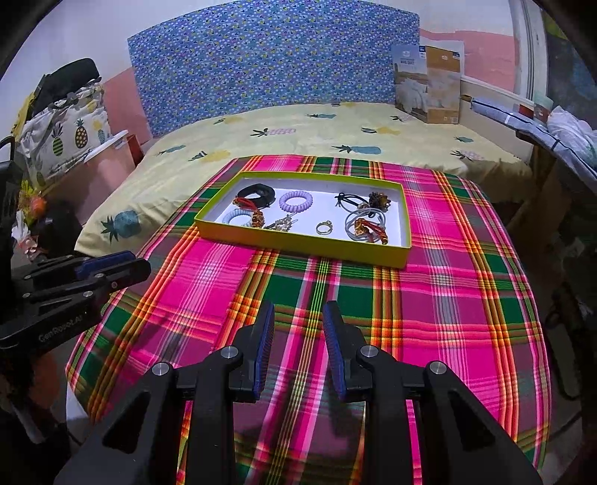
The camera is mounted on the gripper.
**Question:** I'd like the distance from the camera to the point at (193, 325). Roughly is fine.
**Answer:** Depth: 21 cm.

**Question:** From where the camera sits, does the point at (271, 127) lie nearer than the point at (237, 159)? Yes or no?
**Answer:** no

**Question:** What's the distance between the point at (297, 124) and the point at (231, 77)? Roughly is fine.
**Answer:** roughly 62 cm

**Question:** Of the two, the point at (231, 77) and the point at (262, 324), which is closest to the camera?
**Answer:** It looks like the point at (262, 324) is nearer.

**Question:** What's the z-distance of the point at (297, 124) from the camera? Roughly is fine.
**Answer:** The camera is 99 cm from the point at (297, 124).

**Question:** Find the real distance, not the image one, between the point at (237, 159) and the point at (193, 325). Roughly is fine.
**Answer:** 43 cm or so.

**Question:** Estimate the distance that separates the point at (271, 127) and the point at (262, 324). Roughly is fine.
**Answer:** I get 109 cm.

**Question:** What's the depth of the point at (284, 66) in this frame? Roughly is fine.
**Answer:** About 109 cm from the camera.

